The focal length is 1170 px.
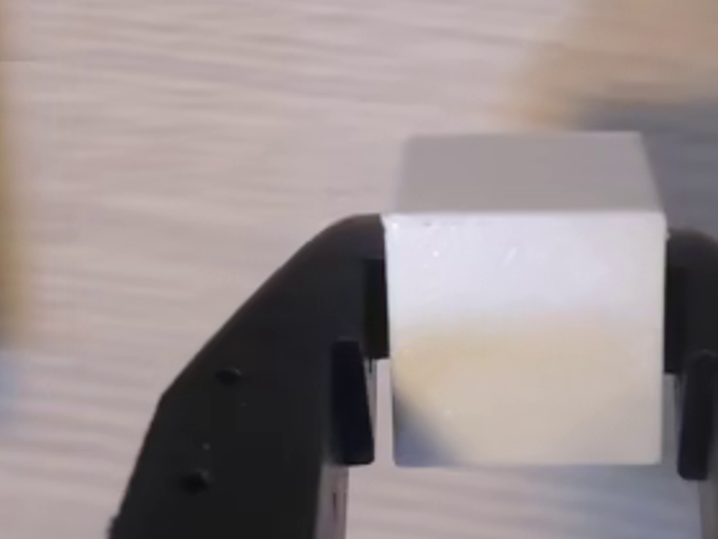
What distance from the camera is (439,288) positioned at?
0.11 meters

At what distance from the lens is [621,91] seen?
16.2 cm

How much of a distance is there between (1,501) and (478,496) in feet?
0.29

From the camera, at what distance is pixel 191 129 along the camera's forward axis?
7.05 inches

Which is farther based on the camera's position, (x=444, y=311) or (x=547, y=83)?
(x=547, y=83)

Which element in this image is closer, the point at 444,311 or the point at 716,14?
the point at 444,311

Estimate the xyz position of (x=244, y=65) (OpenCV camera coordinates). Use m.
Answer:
(-0.018, -0.030, 0.175)

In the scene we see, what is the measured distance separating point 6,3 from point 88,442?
0.248ft

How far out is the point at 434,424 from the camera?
0.371 feet

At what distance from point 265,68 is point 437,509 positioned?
7.5cm

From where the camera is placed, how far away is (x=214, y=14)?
0.17 m

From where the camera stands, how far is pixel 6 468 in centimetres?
20.4

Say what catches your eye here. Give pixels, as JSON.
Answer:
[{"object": "white block", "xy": [524, 299]}]

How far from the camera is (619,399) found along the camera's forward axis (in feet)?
0.36

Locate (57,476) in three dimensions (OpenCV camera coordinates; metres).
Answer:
(-0.054, 0.038, 0.201)

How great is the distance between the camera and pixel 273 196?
17.8cm

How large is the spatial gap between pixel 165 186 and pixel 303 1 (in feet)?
0.12
